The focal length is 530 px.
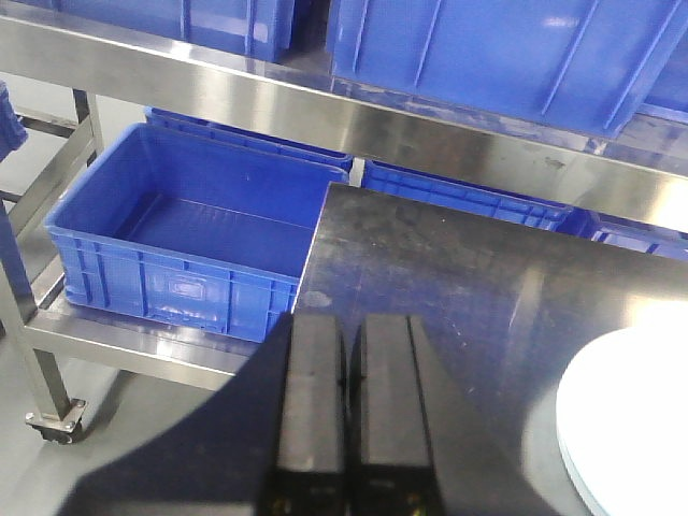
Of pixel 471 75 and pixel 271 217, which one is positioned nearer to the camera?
pixel 471 75

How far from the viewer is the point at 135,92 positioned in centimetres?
52.0

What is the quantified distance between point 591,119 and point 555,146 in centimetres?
7.7

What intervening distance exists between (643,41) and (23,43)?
1.865 feet

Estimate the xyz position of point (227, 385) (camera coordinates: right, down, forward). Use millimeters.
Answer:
(-18, 25, 91)

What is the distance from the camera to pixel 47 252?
142.5 centimetres

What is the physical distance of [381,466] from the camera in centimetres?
7.5

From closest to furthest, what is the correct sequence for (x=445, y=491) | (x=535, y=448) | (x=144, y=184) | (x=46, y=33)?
(x=445, y=491) < (x=535, y=448) < (x=46, y=33) < (x=144, y=184)

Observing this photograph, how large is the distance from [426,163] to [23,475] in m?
1.06

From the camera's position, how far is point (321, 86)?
503 millimetres

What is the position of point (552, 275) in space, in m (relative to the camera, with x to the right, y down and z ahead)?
(0.209, 0.038, 0.510)

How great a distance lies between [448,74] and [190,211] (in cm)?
70.7

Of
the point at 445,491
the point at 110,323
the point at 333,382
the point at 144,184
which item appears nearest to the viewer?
the point at 445,491

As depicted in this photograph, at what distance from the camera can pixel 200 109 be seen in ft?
1.71

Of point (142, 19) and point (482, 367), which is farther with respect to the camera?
point (142, 19)

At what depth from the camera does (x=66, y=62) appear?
1.678 feet

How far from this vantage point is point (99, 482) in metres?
0.06

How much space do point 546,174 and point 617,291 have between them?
0.13 meters

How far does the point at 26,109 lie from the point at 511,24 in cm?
144.0

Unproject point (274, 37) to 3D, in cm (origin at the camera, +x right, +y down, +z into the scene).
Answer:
(-5.5, -19.3, 52.2)

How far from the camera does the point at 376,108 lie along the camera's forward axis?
1.598ft

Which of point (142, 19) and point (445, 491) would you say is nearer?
point (445, 491)

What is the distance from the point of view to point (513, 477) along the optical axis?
68 mm
